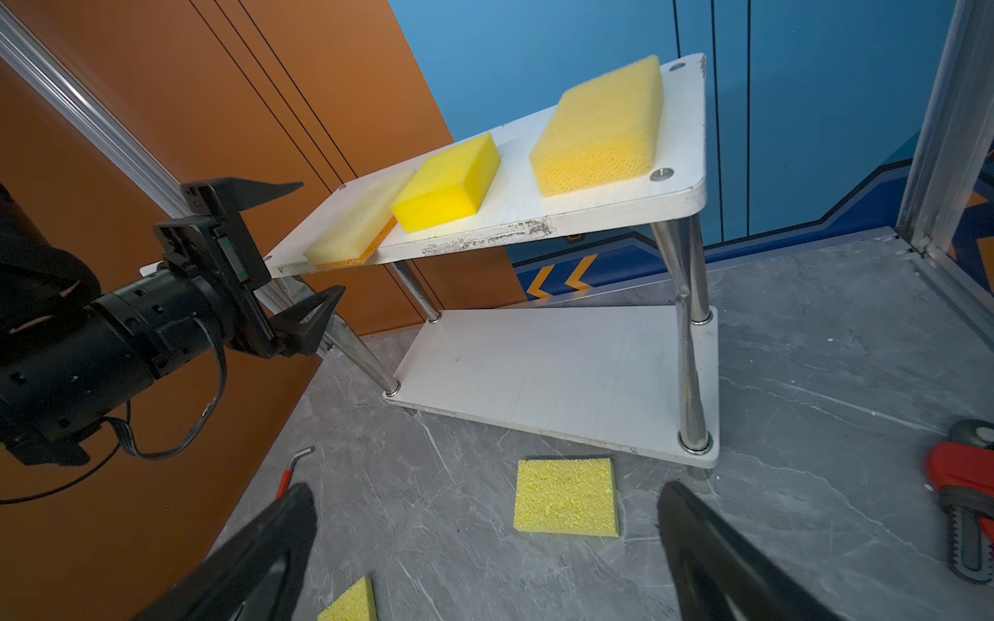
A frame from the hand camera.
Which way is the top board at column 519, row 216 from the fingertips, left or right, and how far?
That's 20 millimetres to the right.
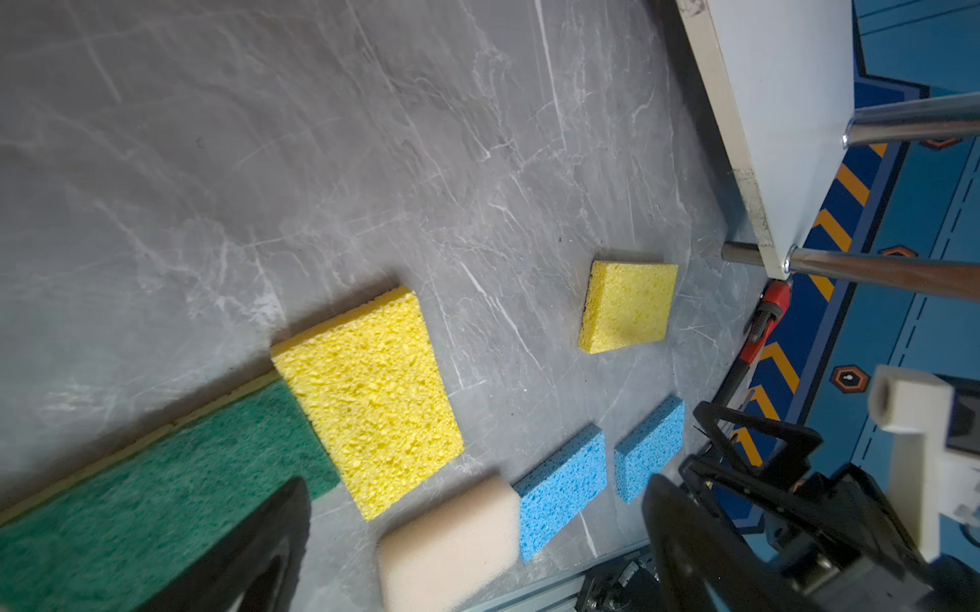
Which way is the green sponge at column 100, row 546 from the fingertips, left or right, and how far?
That's 153 millimetres to the left.
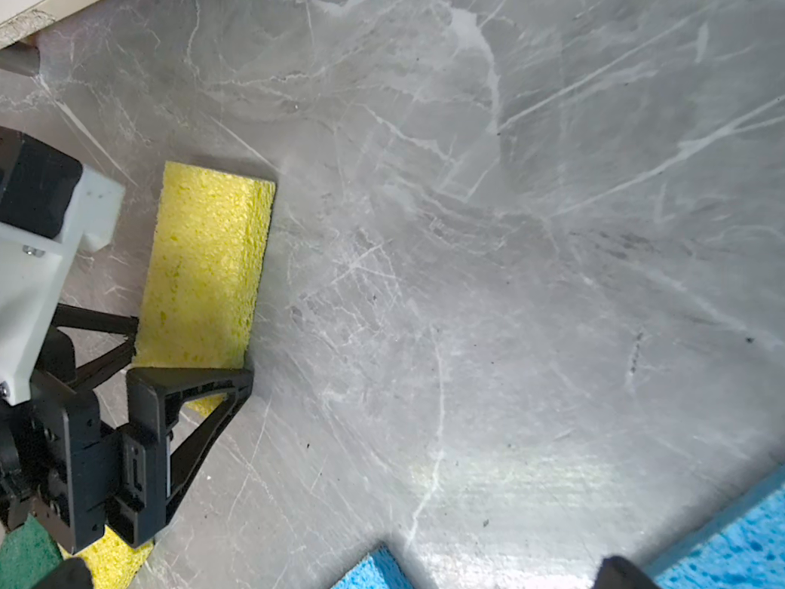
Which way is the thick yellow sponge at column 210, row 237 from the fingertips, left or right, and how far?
That's 74 millimetres to the left.
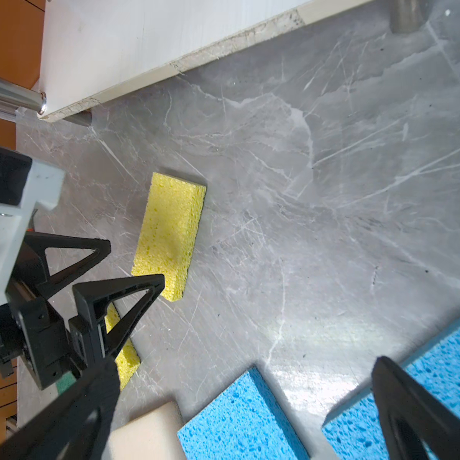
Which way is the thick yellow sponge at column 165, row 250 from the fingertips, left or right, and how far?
That's 92 millimetres to the left.
